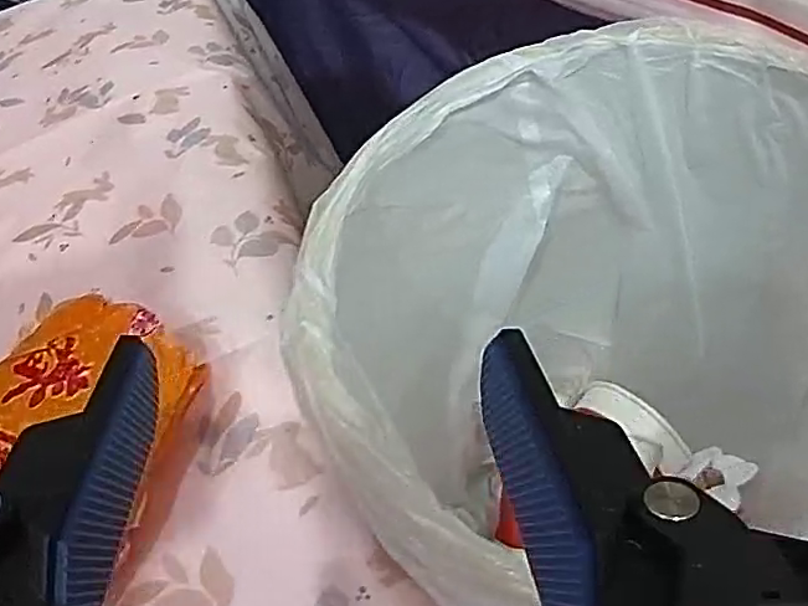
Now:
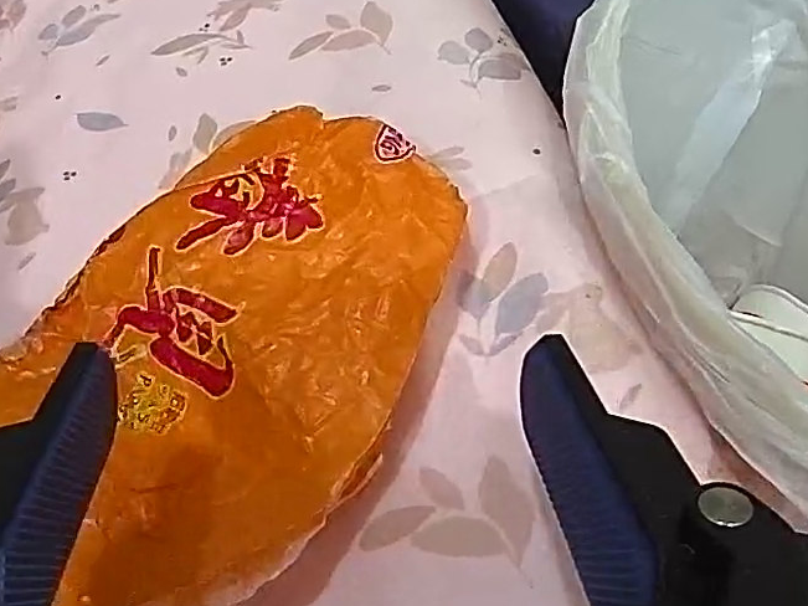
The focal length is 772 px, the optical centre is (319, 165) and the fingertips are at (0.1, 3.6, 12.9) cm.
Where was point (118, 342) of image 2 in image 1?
out of view
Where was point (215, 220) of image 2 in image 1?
[24, 383]
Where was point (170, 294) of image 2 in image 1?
out of view
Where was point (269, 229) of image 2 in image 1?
[56, 389]
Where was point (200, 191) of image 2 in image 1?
[20, 361]
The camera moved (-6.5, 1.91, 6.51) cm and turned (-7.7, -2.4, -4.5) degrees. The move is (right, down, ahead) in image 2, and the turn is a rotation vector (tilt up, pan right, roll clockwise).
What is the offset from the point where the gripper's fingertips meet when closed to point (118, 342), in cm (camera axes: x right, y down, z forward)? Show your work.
In image 1: out of view, so can't triangulate
Estimated depth ≈ 16.2 cm
Right of the camera ≈ -4.4 cm
Down from the camera ≈ 3.9 cm
Offset = (right, down, depth) − fingertips = (-4.4, 3.9, 16.2) − (0.1, 3.6, 12.9) = (-4.5, 0.3, 3.3) cm
Between the fingers? no
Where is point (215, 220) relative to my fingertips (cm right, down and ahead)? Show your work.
In image 1: (24, 383)
Lens distortion: too large to triangulate
Estimated depth ≈ 17.3 cm
Right of the camera = (x − centre x) × depth ÷ focal length = (215 − 319) × 17.3 ÷ 772 = -2.3 cm
Down from the camera = (y − centre y) × depth ÷ focal length = (220 − 165) × 17.3 ÷ 772 = 1.2 cm
Offset = (right, down, depth) − fingertips = (-2.3, 1.2, 17.3) − (0.1, 3.6, 12.9) = (-2.4, -2.4, 4.4) cm
Between the fingers? no
